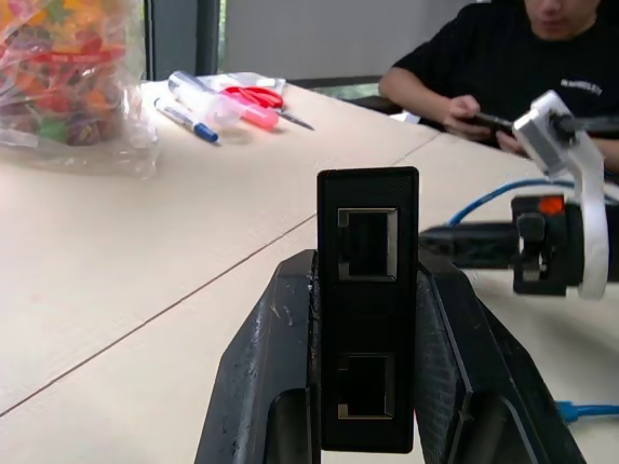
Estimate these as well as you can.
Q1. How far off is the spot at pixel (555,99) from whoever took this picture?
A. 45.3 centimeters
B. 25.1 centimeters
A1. B

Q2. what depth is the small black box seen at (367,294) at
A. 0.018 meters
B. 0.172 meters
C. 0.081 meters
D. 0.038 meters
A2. C

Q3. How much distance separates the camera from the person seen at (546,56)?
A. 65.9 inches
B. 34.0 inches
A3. B

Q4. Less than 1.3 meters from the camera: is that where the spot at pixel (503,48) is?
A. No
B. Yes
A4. B

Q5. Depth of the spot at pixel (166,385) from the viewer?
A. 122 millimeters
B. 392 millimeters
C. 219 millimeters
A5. C

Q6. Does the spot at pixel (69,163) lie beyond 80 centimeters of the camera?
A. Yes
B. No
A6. B

